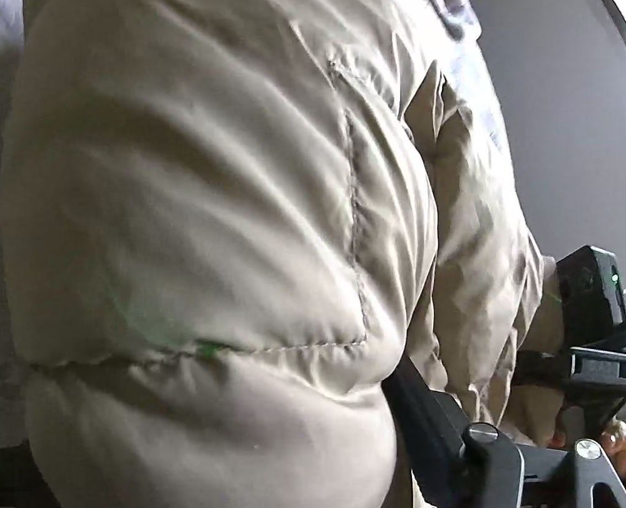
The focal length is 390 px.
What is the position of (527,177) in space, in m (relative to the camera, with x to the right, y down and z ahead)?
(0.547, -0.188, 0.855)

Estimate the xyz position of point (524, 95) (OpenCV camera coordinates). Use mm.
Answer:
(576, -415, 856)

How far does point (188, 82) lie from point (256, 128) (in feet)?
0.048

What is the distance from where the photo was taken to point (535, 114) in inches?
32.85

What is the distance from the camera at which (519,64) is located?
85.9 cm

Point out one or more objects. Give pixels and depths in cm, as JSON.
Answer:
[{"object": "jacket", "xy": [201, 176], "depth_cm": 5.9}]

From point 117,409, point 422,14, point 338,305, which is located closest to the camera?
point 117,409

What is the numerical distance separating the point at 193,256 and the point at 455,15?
2.133 ft

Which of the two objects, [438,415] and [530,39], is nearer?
[438,415]

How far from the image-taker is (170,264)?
2.14 inches

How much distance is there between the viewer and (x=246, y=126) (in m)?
0.064

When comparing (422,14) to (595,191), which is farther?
(595,191)

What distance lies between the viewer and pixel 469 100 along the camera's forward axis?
0.462 meters

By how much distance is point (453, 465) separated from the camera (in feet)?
0.242

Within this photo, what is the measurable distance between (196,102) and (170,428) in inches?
2.10

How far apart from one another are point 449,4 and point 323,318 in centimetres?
64.8

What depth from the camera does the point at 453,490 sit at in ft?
0.228

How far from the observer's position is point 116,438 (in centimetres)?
4.8
